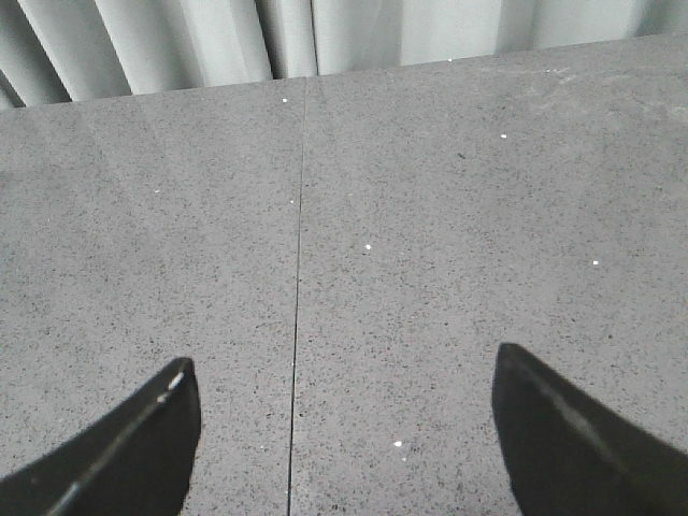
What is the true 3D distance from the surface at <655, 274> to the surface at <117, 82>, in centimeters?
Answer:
68.2
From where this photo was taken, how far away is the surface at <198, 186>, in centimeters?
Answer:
55.9
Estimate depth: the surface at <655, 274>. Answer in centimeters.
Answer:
42.4
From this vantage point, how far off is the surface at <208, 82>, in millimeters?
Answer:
710
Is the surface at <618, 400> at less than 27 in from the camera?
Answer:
yes
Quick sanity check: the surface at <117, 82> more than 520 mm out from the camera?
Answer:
yes
